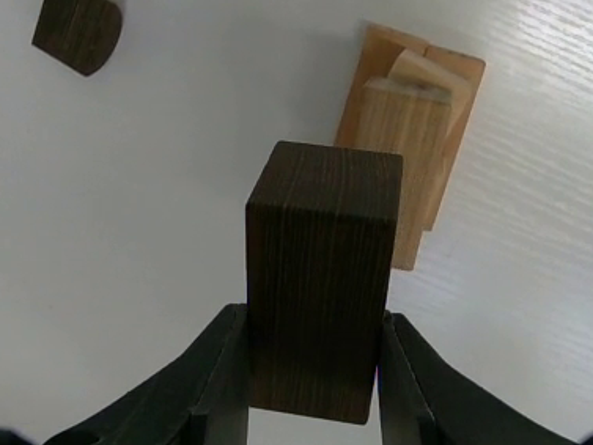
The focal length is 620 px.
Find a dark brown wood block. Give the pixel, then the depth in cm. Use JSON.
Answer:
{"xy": [316, 272], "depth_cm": 12.6}

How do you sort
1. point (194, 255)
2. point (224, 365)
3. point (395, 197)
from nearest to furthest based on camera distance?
point (224, 365), point (395, 197), point (194, 255)

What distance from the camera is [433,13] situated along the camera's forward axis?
24.8cm

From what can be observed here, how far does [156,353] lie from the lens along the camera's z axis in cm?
34.3

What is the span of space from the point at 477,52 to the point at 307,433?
0.711 feet

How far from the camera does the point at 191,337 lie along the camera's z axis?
33.5 centimetres

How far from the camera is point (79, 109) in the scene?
302 millimetres

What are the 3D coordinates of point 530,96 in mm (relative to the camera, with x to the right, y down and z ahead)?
(96, -52, 250)

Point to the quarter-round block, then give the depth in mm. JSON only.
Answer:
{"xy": [79, 22], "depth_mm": 270}

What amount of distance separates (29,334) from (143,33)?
0.19m

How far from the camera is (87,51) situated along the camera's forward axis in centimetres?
27.4

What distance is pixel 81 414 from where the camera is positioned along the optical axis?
374 millimetres

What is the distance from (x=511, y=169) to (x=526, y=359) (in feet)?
0.31

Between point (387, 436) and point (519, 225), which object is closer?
point (387, 436)

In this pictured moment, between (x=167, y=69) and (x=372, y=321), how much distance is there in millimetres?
193

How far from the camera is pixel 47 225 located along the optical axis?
0.33 meters

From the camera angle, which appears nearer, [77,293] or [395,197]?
[395,197]

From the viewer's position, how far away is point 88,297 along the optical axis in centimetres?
34.1

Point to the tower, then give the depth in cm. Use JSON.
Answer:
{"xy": [416, 147], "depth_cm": 20.6}

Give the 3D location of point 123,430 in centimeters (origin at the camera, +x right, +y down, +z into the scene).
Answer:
(-2.1, 2.5, 7.6)
